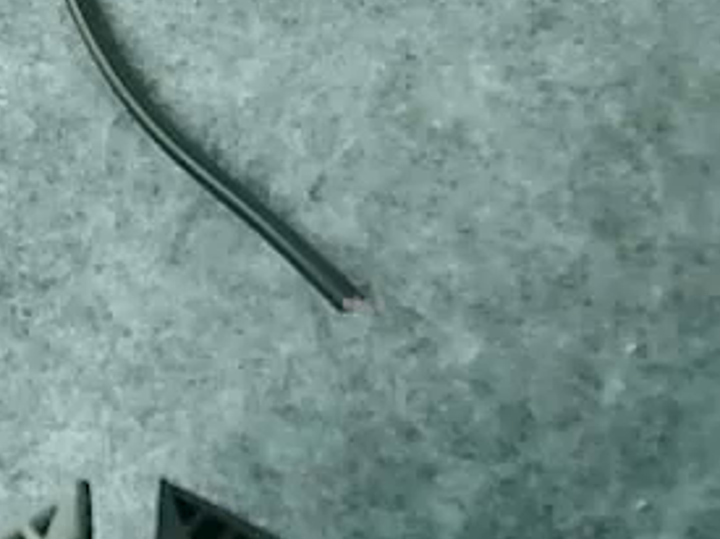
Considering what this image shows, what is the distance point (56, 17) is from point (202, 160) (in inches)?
1.30

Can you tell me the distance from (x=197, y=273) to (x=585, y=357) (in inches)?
1.99

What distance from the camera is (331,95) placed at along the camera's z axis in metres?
0.16

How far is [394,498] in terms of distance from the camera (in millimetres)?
146

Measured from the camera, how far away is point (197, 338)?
0.507ft

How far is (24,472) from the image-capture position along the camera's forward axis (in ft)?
0.50

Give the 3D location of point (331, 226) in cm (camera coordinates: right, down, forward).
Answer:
(-0.4, -0.6, 15.6)

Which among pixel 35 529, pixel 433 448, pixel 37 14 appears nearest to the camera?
pixel 35 529

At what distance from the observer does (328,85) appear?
0.16 metres

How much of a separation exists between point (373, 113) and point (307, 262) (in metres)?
0.02

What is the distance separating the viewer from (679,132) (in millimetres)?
154

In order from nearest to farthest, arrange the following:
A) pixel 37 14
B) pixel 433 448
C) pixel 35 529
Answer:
pixel 35 529, pixel 433 448, pixel 37 14

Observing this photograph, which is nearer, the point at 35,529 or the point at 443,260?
the point at 35,529

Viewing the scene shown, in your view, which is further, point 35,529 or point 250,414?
point 250,414

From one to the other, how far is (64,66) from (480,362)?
0.238 ft

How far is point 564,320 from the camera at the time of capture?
149 millimetres

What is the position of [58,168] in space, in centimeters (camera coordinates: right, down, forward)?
(-4.2, -1.4, 16.3)

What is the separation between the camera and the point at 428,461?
0.481 feet

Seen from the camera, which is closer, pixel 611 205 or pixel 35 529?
pixel 35 529

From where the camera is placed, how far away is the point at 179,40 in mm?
166

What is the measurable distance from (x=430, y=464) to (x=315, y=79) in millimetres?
54

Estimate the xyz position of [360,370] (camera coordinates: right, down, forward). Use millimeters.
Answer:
(0, 13, 150)

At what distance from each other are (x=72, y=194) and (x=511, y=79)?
61 mm
